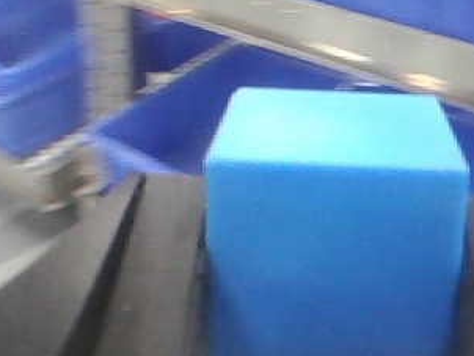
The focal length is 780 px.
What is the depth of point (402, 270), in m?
0.099
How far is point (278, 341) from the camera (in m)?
0.104
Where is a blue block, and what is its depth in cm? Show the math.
Pixel: (336, 188)
Edges: (207, 235), (461, 246)
Size in pixels = sqrt((461 - 207)^2 + (246 - 235)^2) = 254 px
Real size: about 3.2 cm
Depth = focal length * real size / size in pixels = 780 * 3.2 / 254 = 9.8 cm
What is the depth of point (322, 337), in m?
0.104
